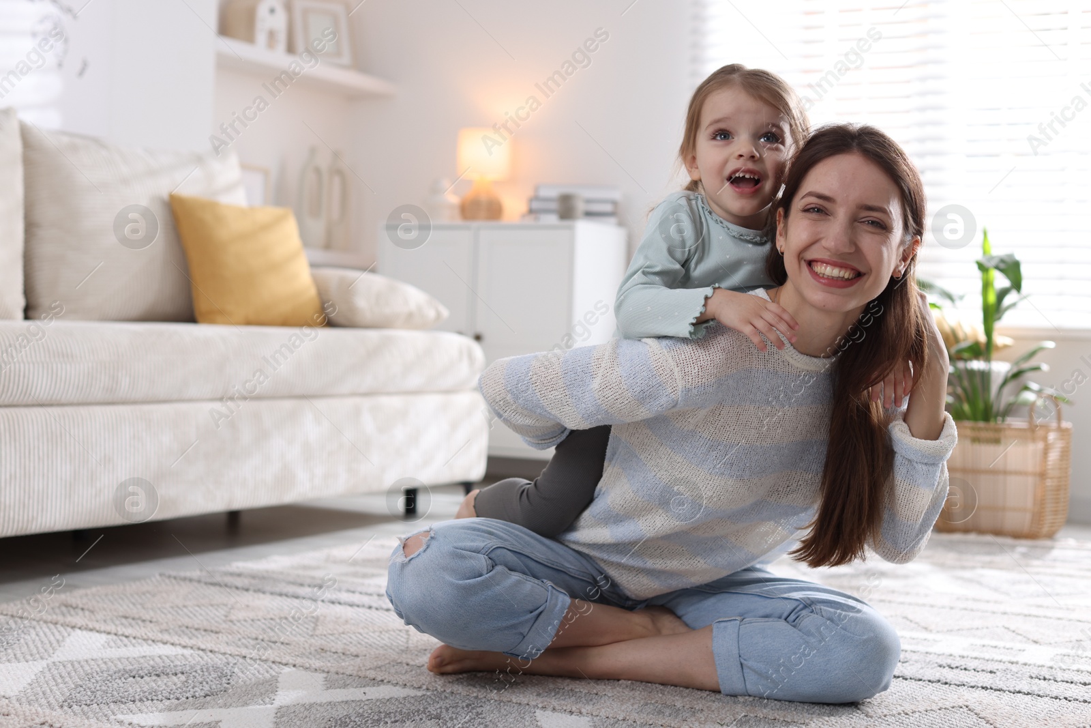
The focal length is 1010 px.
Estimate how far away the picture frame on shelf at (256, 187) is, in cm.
385.2
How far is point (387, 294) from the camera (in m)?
2.578
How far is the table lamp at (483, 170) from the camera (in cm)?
384.0
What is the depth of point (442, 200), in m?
3.857
